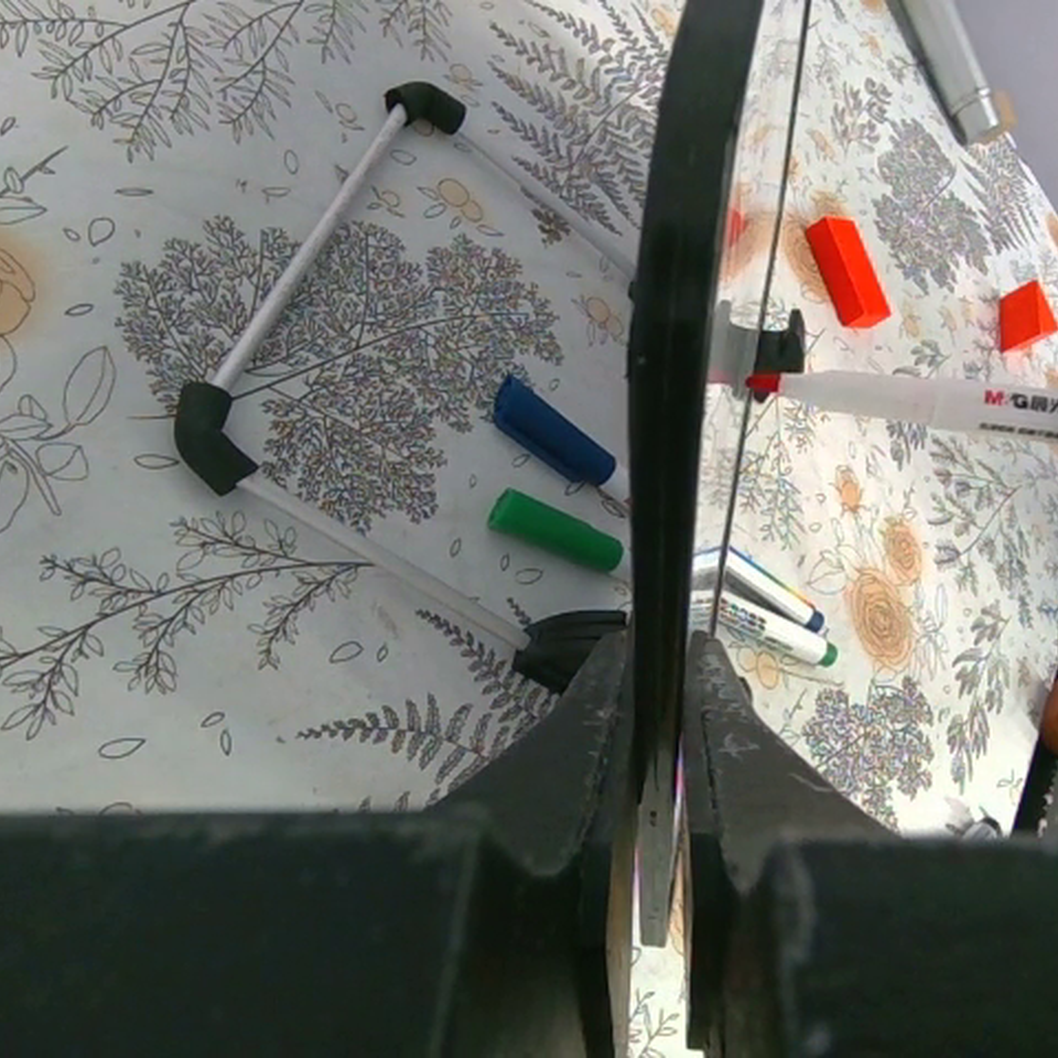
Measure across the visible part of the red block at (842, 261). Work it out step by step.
True size: about 5.3 cm
Edge pixels: (825, 219), (869, 325)
Apparent size = sqrt((869 - 825)^2 + (325 - 219)^2) = 115 px
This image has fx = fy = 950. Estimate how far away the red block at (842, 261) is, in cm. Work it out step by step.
Distance = focal length * true size / apparent size = 950 * 5.3 / 115 = 43.8 cm
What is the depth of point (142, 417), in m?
0.208
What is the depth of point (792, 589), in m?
0.331
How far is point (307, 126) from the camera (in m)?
0.265
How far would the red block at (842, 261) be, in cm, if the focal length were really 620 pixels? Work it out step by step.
Distance = focal length * true size / apparent size = 620 * 5.3 / 115 = 28.6 cm
